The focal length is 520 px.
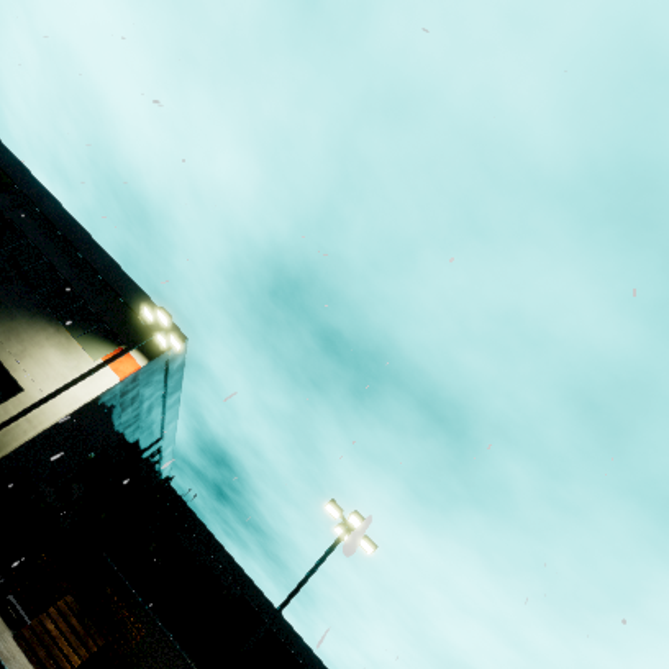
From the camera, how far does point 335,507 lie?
20.5 metres

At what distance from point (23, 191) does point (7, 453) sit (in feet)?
44.8

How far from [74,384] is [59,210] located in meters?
10.8

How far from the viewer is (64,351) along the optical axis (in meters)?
22.9

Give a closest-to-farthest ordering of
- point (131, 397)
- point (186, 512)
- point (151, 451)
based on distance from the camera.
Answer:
point (131, 397) < point (151, 451) < point (186, 512)

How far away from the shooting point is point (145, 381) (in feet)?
82.8

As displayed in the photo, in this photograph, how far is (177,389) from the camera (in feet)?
93.7

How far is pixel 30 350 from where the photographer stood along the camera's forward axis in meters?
22.5

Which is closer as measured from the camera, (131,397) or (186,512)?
(131,397)

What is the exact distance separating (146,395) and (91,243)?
26.4ft

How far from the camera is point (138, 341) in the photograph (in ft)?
72.3

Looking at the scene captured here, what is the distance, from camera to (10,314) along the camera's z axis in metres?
23.1

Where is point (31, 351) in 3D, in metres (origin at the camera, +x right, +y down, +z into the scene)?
(-12.86, 0.64, 22.50)

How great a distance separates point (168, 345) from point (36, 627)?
10879 mm

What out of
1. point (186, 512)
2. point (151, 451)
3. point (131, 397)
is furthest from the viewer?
point (186, 512)

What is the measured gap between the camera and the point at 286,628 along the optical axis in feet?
130

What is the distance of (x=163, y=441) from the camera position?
33.3 meters

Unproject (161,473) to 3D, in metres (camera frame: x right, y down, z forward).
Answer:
(-12.40, 9.67, 38.32)

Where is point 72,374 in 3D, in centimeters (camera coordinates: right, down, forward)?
(-1110, 160, 2248)

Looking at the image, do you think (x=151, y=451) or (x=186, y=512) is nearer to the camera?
(x=151, y=451)

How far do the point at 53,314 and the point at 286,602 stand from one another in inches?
621

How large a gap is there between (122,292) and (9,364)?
5.49m
